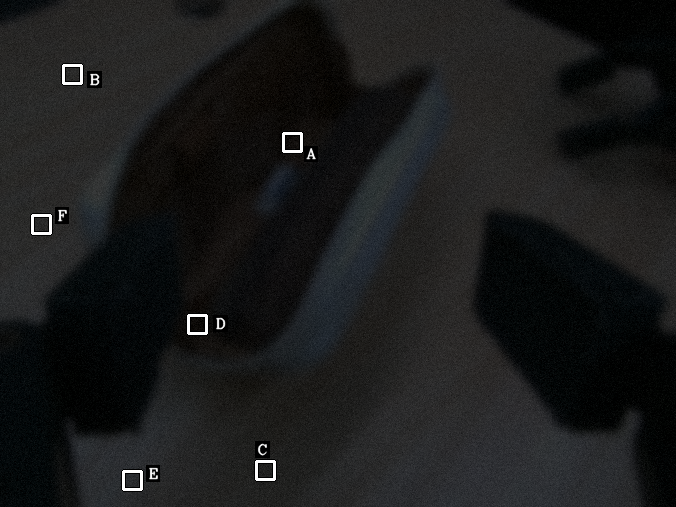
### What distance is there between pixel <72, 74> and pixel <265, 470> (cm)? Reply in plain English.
roughly 33.9 cm

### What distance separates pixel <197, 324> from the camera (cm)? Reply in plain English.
I'd say 20.3 cm.

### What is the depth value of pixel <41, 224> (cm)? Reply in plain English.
Roughly 27.1 cm.

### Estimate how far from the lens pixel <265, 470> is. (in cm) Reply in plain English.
21.5 cm or so.

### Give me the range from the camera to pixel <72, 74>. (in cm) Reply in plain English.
Depth: 35.4 cm.

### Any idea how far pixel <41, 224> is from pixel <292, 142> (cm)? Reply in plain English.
They're about 17.5 cm apart.

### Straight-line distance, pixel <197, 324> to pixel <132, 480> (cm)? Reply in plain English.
roughly 7.9 cm

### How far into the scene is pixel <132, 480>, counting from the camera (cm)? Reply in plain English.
The depth is 20.3 cm.

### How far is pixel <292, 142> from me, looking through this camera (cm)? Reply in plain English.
Roughly 32.8 cm from the viewpoint.

